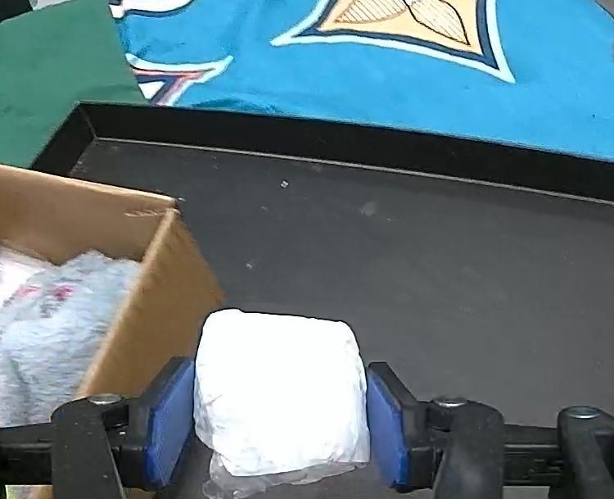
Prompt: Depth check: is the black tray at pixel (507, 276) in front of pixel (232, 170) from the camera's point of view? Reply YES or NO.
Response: YES

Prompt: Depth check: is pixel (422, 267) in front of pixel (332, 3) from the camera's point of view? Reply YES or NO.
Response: YES

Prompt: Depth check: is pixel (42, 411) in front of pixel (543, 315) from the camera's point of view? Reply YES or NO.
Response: YES

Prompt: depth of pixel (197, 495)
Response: 26.6cm

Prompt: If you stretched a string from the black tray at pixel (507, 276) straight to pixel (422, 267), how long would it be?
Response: 4.6cm

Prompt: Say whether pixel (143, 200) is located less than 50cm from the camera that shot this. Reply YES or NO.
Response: YES

